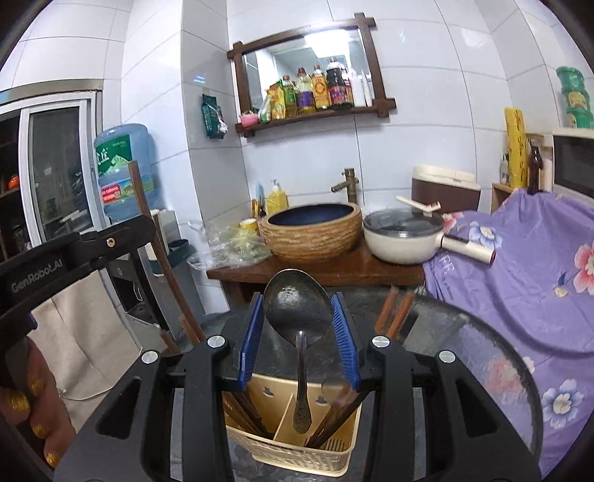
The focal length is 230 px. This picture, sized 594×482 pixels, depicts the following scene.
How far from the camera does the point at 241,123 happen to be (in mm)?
995

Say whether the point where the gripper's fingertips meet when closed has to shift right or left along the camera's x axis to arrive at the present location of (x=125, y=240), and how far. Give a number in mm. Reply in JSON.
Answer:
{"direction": "left", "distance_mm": 97}

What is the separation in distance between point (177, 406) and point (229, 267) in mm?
602

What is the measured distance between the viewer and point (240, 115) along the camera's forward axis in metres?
1.034

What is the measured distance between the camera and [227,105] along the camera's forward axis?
0.966 meters

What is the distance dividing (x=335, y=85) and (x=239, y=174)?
0.636 m

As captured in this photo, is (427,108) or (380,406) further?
(427,108)

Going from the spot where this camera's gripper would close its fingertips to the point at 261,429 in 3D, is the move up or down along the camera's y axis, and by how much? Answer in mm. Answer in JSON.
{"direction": "down", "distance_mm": 194}

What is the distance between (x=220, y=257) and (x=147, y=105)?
792mm

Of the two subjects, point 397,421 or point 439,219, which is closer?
point 397,421

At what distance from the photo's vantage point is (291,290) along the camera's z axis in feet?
0.391

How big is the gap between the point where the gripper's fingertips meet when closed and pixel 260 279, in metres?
0.675

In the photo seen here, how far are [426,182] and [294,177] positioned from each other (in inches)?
24.50

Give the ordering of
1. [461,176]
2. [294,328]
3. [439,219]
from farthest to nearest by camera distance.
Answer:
[461,176]
[439,219]
[294,328]

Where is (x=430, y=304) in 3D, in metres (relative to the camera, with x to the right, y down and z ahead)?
(0.325, 0.159, 0.470)

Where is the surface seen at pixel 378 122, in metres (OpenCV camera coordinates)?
(0.367, -0.529, 0.886)

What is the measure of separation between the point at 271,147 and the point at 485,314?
1125 millimetres

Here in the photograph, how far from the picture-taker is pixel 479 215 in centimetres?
61.4

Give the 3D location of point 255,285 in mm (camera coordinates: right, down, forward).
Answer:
(-170, 189, 919)

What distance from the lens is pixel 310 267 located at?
2.476ft

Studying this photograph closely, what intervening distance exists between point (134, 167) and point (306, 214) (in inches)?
35.62

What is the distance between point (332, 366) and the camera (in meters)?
0.372

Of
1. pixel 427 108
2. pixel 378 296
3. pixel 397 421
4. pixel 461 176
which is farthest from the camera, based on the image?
pixel 427 108

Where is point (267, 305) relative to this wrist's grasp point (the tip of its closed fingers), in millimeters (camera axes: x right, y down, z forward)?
(-17, -1, -11)

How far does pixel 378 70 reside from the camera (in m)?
0.762

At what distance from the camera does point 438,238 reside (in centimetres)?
58.3

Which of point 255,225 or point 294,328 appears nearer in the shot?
point 294,328
